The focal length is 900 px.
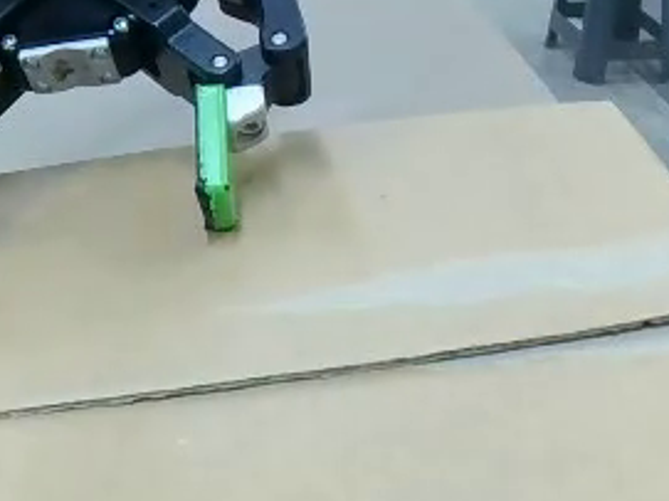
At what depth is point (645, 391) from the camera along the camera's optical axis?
0.594 ft

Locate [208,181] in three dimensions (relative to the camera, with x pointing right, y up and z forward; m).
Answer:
(-0.032, 0.018, 0.228)

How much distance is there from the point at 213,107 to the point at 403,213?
0.06 meters

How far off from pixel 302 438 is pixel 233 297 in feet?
0.16

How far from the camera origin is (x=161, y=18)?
0.26m

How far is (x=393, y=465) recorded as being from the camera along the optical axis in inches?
6.57

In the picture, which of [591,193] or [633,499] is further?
[591,193]

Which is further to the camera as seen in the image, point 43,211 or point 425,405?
point 43,211

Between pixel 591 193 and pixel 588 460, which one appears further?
pixel 591 193

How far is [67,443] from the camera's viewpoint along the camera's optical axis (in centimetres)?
17.7

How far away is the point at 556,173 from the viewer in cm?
25.3

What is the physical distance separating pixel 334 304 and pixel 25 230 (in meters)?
0.10

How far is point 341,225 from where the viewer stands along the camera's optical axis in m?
0.24

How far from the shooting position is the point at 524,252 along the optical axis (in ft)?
0.72

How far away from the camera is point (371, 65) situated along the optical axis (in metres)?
0.60

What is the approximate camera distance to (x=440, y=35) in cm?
62.6

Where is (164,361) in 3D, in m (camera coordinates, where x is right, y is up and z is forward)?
(-0.037, -0.024, 0.195)

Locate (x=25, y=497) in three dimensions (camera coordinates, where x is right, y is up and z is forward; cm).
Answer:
(-6.1, -4.9, 16.6)

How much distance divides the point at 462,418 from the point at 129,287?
9.1cm

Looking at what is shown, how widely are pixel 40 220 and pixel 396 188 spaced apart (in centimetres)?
10.2

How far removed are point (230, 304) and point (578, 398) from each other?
8.3 cm
